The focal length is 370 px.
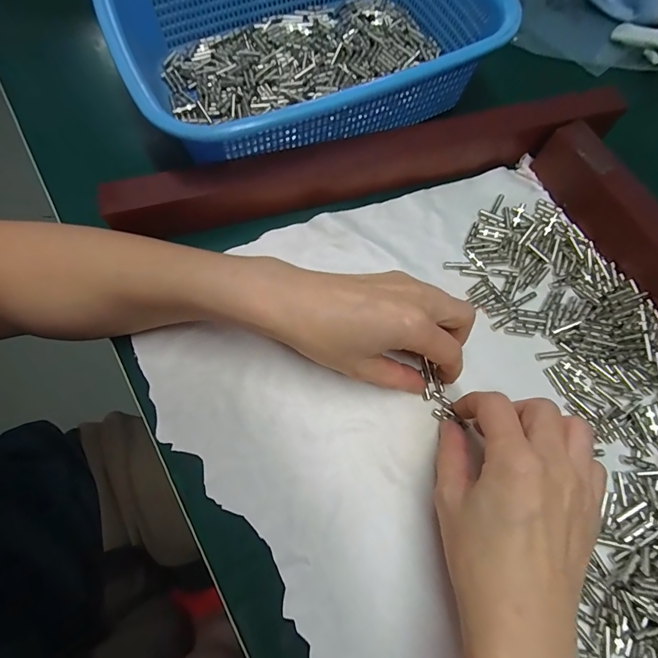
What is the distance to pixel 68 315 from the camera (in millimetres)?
219

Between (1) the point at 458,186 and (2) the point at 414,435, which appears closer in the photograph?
(2) the point at 414,435

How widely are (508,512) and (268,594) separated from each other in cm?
14.0

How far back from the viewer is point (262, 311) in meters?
0.19

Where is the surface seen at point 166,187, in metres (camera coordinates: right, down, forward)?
(-0.110, -0.096, 0.248)

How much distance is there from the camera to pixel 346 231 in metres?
0.28

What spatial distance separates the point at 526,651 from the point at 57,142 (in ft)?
2.29

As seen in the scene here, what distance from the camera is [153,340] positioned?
25.3 cm

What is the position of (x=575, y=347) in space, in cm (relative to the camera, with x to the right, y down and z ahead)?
(17.1, 1.3, 25.4)

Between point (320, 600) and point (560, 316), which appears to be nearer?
point (320, 600)

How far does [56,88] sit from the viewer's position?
44.9 cm

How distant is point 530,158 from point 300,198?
19.5 cm

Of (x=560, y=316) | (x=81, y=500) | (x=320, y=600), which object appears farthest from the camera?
(x=81, y=500)

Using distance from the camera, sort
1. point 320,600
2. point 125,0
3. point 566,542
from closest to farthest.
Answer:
point 566,542
point 320,600
point 125,0

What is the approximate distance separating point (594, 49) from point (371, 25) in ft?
0.74

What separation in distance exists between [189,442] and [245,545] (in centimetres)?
7.0

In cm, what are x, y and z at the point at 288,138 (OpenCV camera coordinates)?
(-2.9, -13.7, 26.4)

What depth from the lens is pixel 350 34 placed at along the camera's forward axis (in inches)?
13.60

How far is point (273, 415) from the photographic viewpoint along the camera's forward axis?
237mm

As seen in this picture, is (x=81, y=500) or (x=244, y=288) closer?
(x=244, y=288)

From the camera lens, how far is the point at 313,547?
0.700 ft

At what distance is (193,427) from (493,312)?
22.2 cm

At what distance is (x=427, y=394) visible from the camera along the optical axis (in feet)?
0.80
